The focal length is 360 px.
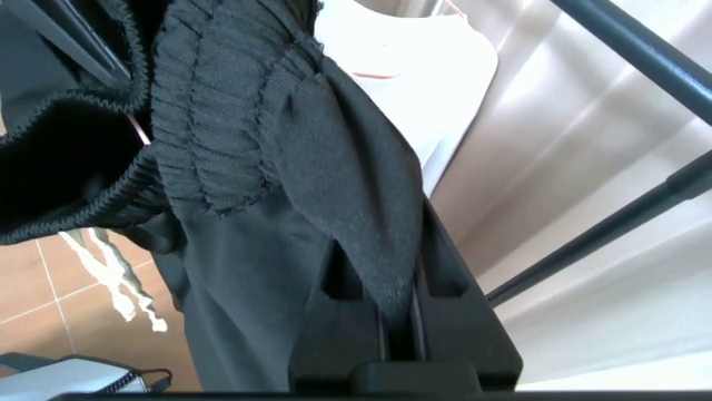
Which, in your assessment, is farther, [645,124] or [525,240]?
[525,240]

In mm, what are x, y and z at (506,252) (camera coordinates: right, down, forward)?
(287, 98, 668)

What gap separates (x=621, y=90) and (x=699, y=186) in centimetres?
27.5

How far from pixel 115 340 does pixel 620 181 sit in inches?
49.87

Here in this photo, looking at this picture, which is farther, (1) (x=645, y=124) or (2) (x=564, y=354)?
(2) (x=564, y=354)

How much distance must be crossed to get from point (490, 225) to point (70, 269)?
1.223m

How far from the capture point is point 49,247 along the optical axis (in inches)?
43.83

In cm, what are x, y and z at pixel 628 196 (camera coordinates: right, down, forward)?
(35.1, -0.4, 45.2)

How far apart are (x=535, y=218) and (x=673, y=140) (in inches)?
9.24

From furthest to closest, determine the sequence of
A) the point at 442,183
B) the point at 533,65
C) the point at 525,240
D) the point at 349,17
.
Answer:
the point at 442,183 → the point at 525,240 → the point at 533,65 → the point at 349,17

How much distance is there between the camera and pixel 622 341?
0.558m

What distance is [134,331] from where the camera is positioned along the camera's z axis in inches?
41.89

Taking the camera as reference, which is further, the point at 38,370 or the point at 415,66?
the point at 38,370

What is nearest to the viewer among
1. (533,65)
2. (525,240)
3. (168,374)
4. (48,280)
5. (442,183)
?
(533,65)

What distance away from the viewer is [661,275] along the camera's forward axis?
512 mm

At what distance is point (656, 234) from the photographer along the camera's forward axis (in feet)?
1.699

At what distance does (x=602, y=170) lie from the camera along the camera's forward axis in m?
0.490

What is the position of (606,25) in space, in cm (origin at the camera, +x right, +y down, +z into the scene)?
(20.0, -13.8, 28.0)

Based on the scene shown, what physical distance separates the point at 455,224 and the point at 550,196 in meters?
0.258

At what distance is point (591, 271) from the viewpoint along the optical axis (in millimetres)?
624

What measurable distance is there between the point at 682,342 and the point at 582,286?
0.554 ft

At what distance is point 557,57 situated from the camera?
0.481 m

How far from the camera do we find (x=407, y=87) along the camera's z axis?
539 mm
